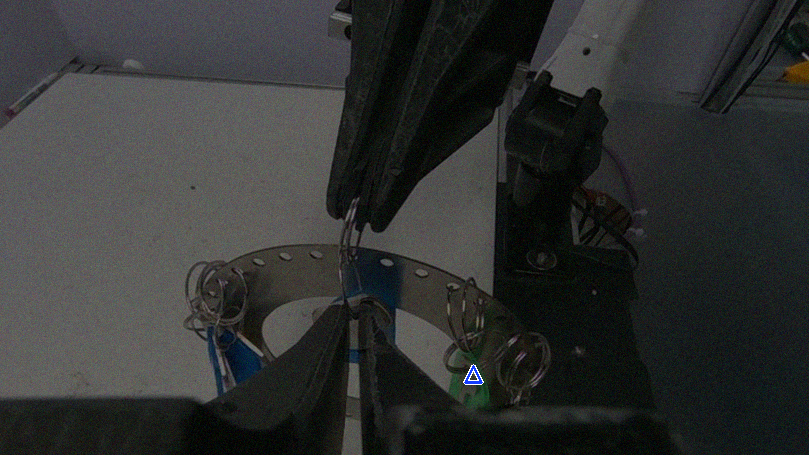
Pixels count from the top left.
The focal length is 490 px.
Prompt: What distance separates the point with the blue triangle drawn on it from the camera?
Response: About 171 millimeters.

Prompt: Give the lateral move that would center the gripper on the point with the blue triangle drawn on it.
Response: Right 41 millimeters.

